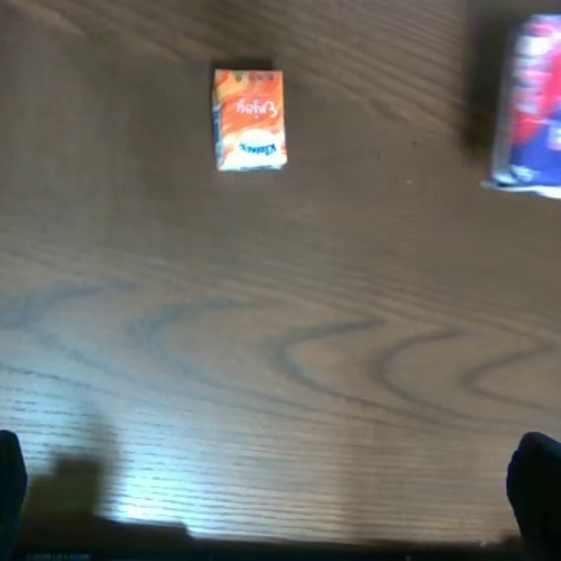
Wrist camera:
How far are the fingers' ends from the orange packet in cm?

33.2

